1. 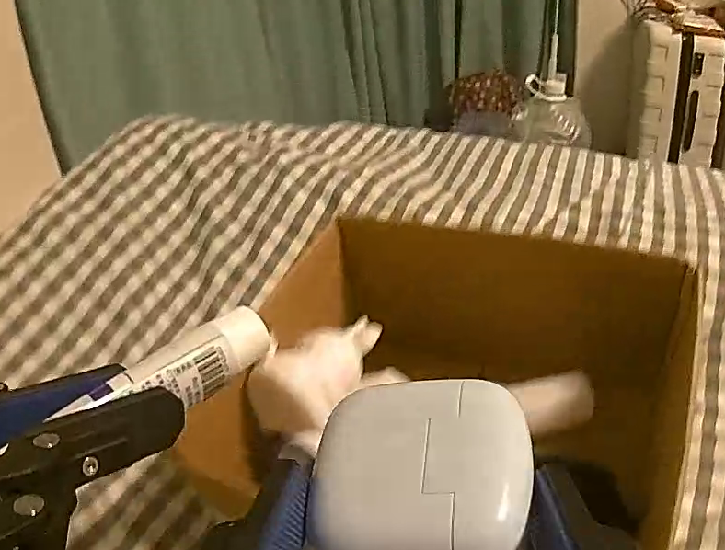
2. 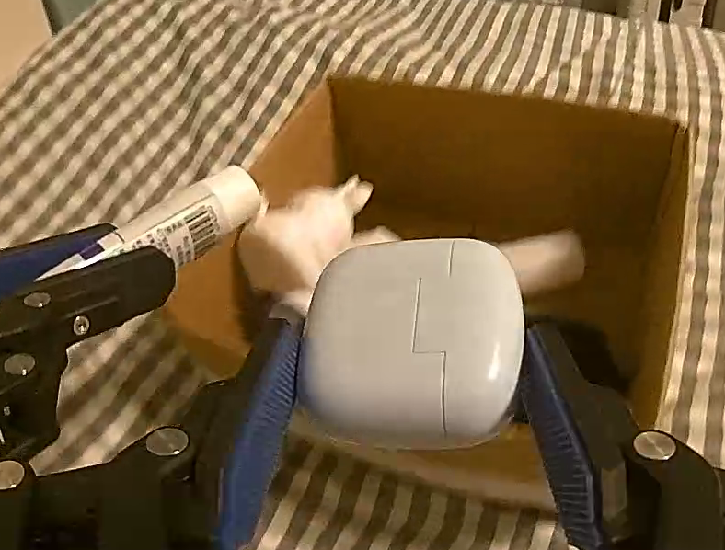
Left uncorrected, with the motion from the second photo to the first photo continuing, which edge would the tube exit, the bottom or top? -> Bottom
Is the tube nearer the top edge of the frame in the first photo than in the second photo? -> No
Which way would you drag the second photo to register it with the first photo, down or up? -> Down
